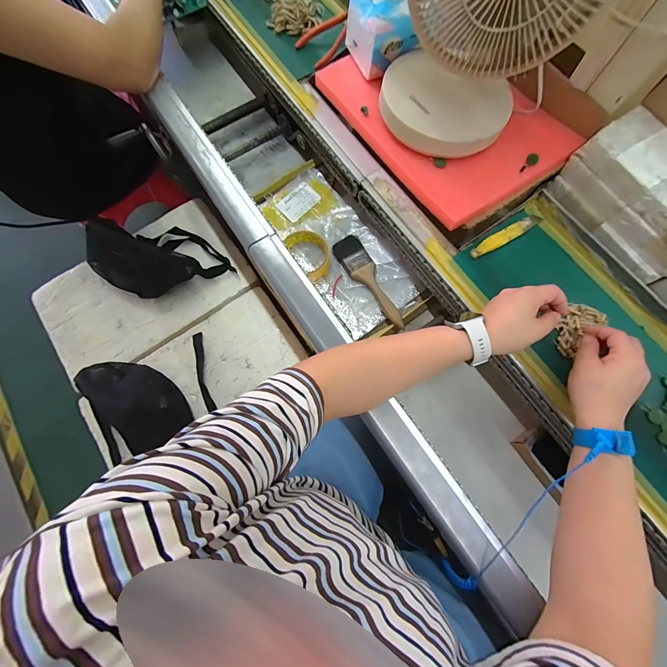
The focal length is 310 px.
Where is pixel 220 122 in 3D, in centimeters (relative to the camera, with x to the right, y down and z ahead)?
(-23.0, -42.9, 62.8)

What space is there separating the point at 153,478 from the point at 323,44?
2.398ft

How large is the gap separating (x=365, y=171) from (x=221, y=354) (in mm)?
451

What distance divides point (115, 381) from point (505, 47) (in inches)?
30.76

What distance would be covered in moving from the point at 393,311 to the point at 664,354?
372 millimetres

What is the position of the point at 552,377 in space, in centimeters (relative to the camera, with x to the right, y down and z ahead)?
(28.9, 5.8, 40.9)

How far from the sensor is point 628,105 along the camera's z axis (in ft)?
1.438

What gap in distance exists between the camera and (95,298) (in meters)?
0.684

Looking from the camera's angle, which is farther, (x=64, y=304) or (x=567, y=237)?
(x=64, y=304)

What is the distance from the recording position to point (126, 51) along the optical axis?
21.49 inches

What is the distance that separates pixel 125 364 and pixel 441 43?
745 mm

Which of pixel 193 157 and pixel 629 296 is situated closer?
pixel 629 296

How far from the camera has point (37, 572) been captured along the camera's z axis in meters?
0.159

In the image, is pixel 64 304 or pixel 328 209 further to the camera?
pixel 64 304

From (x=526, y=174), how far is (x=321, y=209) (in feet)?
1.090

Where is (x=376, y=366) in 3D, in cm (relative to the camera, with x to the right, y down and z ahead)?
(5.1, 3.8, 36.2)

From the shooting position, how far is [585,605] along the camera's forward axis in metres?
0.294

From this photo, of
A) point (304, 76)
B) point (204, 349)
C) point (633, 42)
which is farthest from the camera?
point (204, 349)

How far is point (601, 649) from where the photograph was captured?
0.909 feet

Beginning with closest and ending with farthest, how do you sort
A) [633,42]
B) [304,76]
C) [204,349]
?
[633,42]
[304,76]
[204,349]

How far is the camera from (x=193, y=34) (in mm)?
723

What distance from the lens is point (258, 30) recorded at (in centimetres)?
58.1

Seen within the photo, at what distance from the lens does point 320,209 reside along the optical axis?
0.584 m
